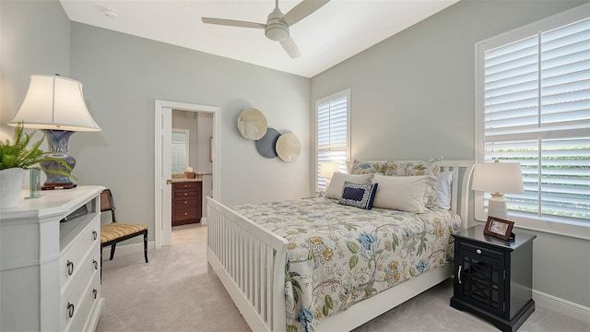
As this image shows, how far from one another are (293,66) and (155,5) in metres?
2.26

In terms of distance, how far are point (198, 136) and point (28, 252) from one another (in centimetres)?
507

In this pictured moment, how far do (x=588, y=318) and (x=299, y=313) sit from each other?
2.30m

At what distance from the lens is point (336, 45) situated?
3568mm

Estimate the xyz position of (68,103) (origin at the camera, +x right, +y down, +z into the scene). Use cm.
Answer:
(-147, -40, 158)

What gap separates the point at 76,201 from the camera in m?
1.20

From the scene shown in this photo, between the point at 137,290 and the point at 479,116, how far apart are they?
12.4ft

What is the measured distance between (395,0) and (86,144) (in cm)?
398

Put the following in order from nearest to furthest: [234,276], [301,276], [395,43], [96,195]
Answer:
[301,276]
[96,195]
[234,276]
[395,43]

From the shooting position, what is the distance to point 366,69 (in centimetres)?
369

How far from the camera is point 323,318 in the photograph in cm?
141

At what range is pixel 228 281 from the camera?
209cm

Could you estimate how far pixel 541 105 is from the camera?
205cm

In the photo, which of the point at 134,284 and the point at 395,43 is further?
the point at 395,43

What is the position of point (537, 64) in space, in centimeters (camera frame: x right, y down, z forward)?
(207, -87, 207)

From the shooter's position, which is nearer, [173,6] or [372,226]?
[372,226]

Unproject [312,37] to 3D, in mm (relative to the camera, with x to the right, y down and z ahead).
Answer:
(244, -1749, 3307)

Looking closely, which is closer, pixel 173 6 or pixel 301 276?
pixel 301 276

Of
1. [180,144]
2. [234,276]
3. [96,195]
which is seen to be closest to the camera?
[96,195]

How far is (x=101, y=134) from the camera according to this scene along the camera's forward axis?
3133 millimetres

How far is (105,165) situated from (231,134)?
68.9 inches

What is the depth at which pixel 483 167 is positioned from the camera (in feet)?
6.78

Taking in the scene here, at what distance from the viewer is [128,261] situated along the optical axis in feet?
9.97
